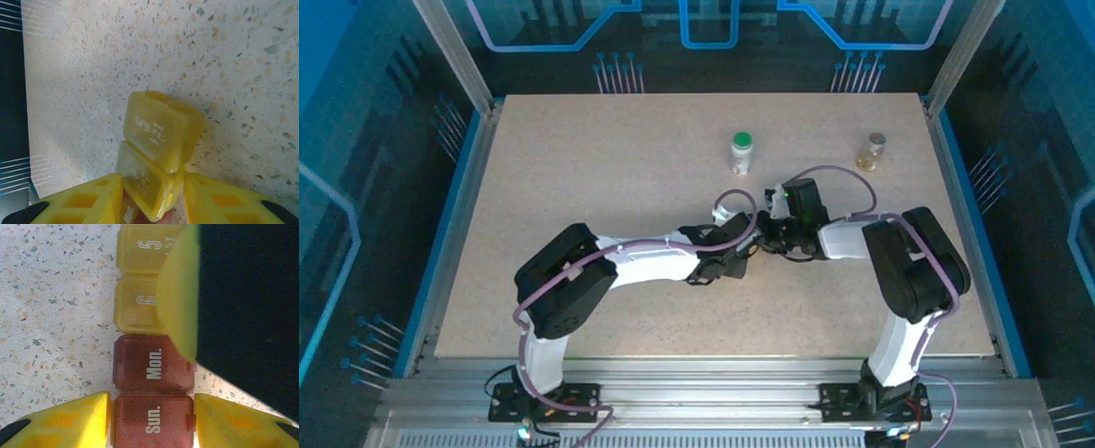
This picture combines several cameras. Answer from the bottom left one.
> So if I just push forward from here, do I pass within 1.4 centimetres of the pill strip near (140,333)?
No.
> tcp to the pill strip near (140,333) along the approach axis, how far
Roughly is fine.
Roughly 1 centimetre.
